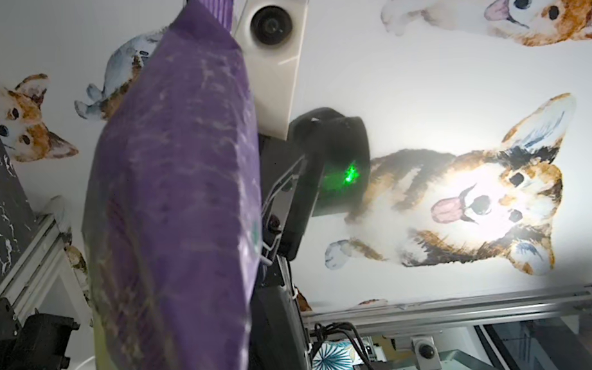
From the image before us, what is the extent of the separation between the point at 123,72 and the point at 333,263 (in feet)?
1.592

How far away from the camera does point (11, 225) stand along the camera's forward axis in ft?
2.015

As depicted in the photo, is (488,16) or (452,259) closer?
(488,16)

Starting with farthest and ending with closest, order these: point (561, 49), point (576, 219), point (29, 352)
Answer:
point (576, 219) > point (561, 49) > point (29, 352)

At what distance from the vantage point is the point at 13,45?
0.610 m

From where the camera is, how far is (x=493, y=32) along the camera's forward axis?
2.236 ft

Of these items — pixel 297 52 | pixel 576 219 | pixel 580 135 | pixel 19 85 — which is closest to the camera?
pixel 297 52

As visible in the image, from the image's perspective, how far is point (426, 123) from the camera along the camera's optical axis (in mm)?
725

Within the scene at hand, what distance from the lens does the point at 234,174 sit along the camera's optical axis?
3.72 inches

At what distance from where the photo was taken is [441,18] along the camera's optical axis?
0.665 m

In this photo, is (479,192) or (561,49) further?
(479,192)

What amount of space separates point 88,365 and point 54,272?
0.282m

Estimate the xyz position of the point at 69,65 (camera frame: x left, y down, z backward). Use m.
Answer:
(0.368, -0.184, -0.634)

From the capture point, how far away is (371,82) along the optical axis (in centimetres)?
69.1

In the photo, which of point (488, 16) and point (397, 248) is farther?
point (397, 248)

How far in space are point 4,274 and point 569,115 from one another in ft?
2.860

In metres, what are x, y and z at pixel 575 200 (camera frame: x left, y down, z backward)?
(-0.416, 0.021, -0.804)

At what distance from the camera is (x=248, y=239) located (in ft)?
0.296

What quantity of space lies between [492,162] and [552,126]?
88mm

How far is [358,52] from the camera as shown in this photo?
0.671 m

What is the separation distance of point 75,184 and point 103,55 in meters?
0.235

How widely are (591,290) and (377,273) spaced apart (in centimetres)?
34.0

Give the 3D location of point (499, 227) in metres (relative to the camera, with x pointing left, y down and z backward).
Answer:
(-0.315, 0.064, -0.813)
